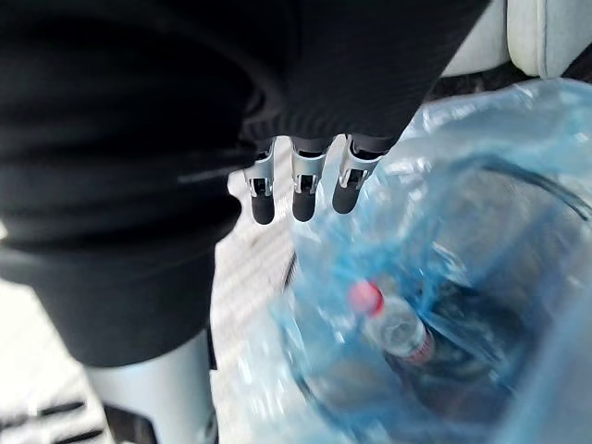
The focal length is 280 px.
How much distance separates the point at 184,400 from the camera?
0.077 m

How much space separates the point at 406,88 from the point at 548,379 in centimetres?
16.6

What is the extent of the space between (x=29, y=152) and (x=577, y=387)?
21.7cm

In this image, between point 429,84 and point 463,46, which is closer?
point 429,84

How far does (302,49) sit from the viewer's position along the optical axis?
4.8 centimetres

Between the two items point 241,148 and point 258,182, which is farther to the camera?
point 258,182

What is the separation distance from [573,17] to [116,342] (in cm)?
47.6

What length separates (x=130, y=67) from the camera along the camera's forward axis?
0.039 meters

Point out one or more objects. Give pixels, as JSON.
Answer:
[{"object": "red cap", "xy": [364, 297]}, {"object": "clear bottle", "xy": [396, 328]}]

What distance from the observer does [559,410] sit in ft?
0.418

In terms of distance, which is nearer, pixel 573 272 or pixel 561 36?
pixel 573 272

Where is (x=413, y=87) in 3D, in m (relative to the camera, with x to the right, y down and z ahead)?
(0.029, -0.033, 0.063)

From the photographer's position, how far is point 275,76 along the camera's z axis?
53 mm

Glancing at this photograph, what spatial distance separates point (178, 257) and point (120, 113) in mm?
28

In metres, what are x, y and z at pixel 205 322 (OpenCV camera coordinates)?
(-0.022, 0.024, 0.074)

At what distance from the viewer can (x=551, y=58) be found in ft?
1.021

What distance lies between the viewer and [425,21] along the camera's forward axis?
0.046 metres

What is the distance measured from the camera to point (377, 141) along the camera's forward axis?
9.5 cm
